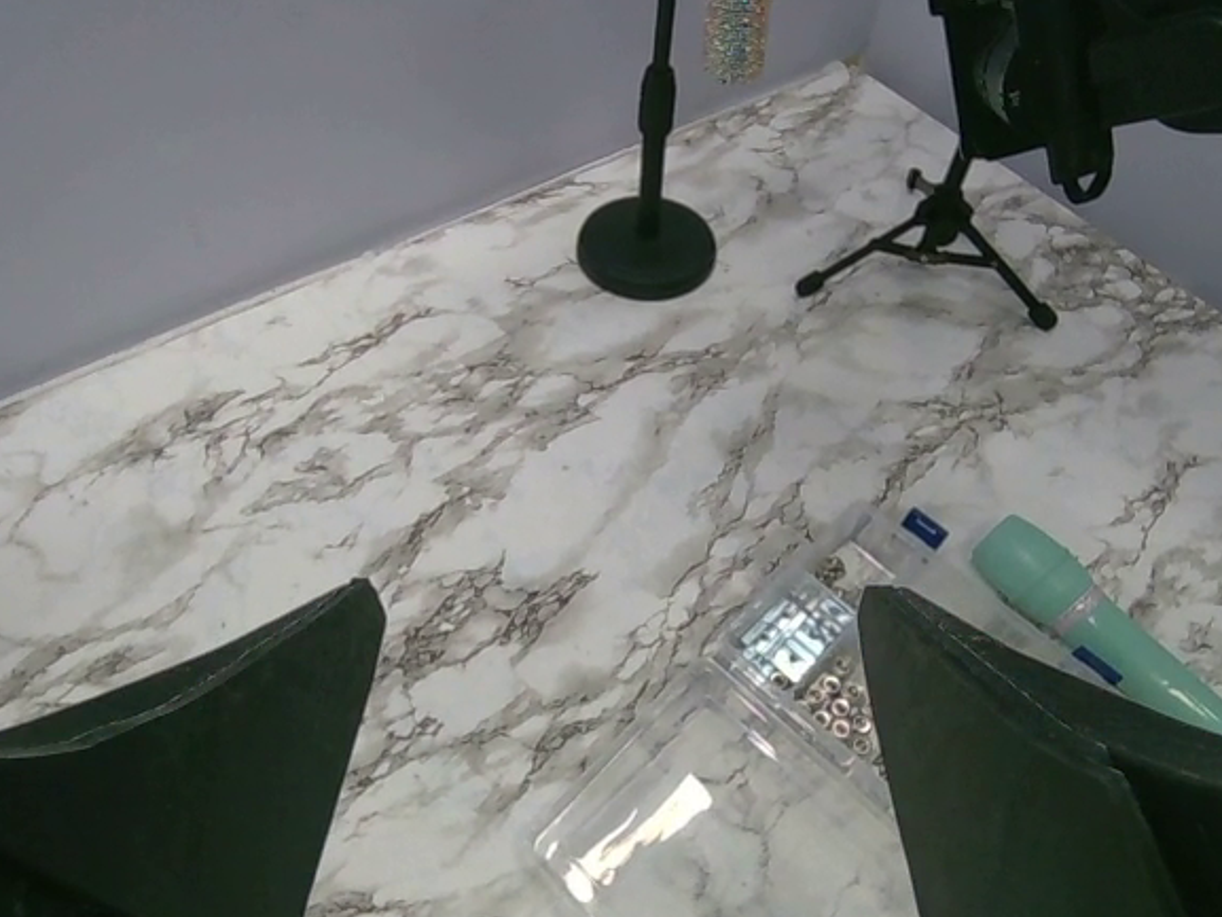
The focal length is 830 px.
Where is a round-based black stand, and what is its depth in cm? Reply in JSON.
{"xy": [666, 263], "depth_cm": 63.6}
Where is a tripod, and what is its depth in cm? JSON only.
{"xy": [943, 214], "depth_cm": 61.5}
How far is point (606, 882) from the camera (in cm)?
40.8
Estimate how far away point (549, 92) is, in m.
0.654
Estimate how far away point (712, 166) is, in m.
0.731
